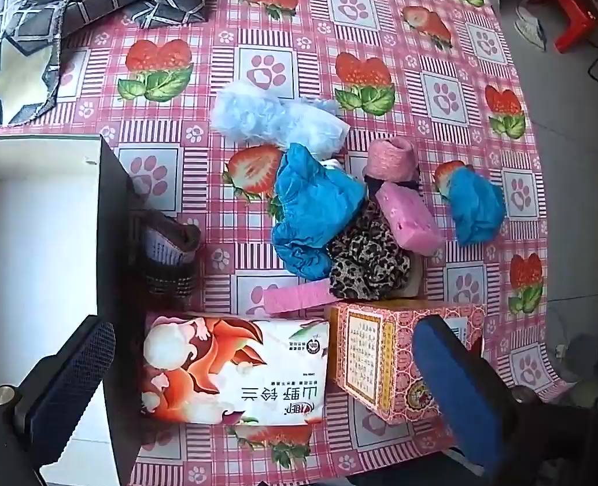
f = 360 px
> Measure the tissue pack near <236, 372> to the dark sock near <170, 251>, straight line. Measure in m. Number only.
0.109
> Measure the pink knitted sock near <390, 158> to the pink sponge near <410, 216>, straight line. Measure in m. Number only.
0.062
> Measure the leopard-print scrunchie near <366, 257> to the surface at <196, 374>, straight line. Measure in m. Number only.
0.168
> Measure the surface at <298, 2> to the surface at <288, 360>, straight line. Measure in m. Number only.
0.415
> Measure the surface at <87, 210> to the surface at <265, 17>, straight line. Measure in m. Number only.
0.304
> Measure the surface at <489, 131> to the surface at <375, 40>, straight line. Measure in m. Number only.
0.203
